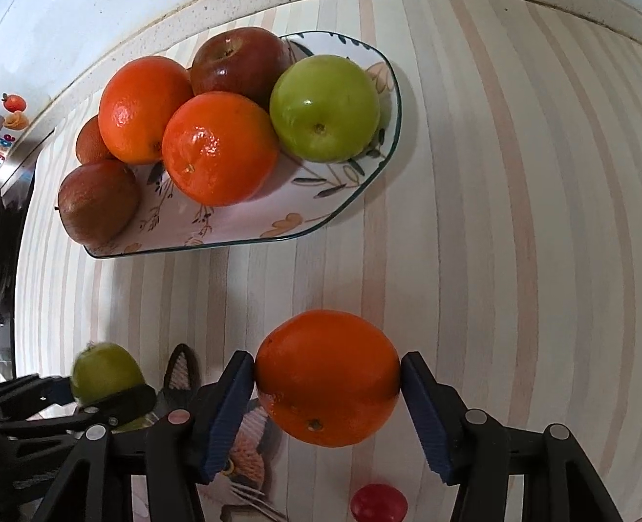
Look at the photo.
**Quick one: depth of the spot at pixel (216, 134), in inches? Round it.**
Estimated at 5 inches.

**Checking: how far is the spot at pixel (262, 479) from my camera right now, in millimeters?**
The spot at pixel (262, 479) sits about 149 millimeters away.

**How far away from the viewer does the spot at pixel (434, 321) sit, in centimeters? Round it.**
14 centimeters or so.

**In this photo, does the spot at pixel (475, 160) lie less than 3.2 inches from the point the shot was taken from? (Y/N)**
N.

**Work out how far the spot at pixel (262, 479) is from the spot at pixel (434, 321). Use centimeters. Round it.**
Roughly 14 centimeters in a straight line.

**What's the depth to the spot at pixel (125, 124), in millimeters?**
147 millimeters or so.

